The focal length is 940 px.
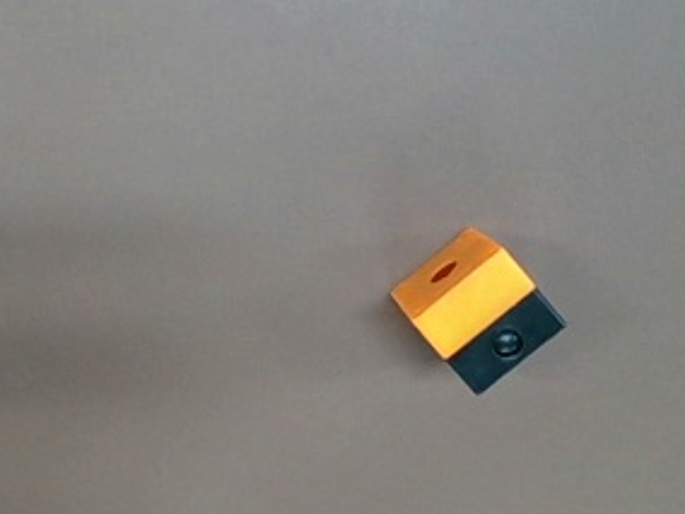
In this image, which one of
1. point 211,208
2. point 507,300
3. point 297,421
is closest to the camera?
point 507,300

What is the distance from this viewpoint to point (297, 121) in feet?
2.074

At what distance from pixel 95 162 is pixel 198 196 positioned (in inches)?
2.95

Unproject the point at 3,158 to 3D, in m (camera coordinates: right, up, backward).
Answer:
(-0.231, 0.067, -0.610)

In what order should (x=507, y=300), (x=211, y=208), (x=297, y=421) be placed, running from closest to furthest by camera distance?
(x=507, y=300) < (x=211, y=208) < (x=297, y=421)

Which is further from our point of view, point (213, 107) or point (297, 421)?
point (297, 421)

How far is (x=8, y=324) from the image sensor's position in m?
0.635

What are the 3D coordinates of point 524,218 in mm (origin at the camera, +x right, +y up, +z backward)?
(121, 27, -668)

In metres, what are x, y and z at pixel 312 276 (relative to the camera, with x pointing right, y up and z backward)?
(-0.022, -0.013, -0.657)

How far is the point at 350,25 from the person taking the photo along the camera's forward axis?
2.044ft

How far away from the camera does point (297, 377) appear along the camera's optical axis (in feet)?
2.203

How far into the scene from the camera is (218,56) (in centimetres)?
61.5

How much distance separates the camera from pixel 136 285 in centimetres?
64.2

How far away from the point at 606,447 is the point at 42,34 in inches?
19.31

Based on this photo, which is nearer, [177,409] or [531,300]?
[531,300]

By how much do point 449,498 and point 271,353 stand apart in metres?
0.169

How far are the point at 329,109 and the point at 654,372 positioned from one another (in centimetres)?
29.6

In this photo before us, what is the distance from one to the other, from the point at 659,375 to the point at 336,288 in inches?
9.28

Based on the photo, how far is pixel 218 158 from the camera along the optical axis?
0.630 metres

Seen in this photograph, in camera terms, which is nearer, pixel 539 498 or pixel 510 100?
pixel 510 100

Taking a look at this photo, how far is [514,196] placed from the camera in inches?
26.13

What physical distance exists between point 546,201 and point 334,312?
0.163m

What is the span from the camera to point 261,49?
618mm
